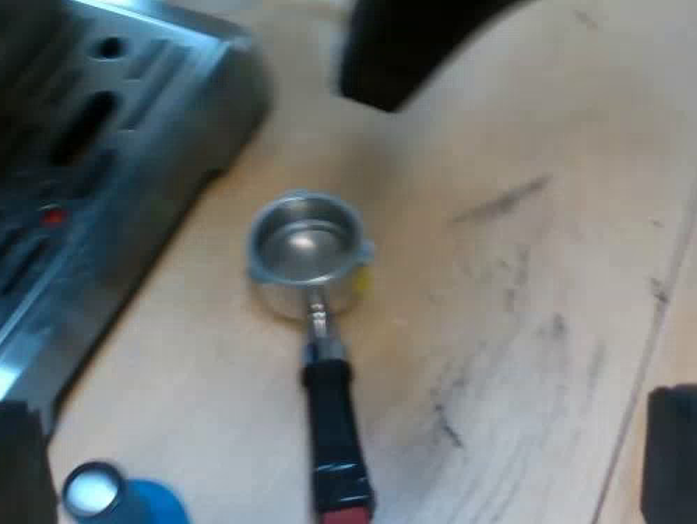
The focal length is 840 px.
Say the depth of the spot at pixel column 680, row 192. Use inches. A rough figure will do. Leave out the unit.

18

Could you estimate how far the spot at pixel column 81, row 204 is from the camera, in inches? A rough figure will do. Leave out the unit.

16

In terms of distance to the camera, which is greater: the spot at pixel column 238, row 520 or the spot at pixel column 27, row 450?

spot at pixel column 238, row 520

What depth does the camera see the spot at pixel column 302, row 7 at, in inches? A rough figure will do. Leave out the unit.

22

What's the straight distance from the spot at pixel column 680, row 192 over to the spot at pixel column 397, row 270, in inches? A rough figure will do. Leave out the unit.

6

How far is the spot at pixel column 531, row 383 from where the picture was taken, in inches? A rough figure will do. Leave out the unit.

16

